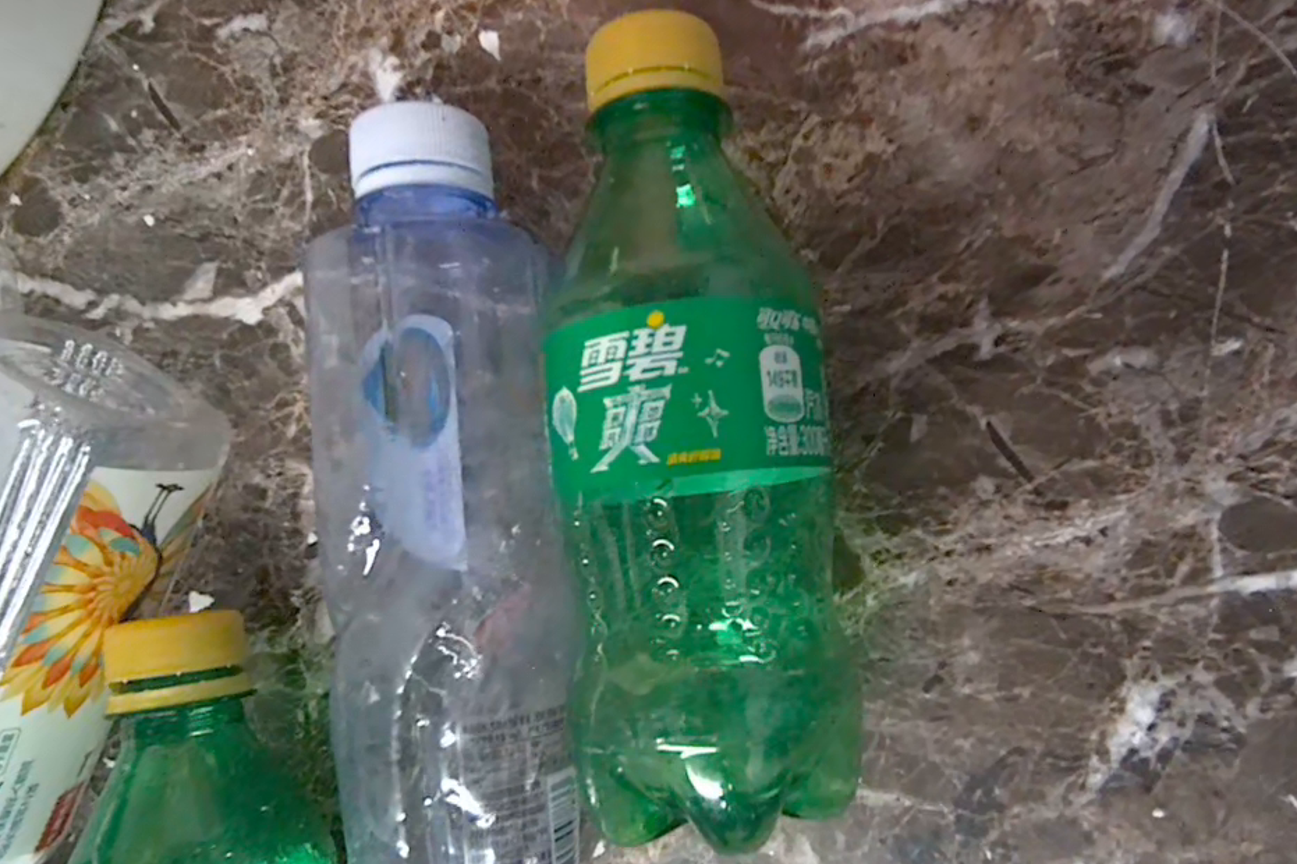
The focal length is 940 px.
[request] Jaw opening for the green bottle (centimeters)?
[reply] 6 centimeters.
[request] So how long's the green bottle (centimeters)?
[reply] 16 centimeters.
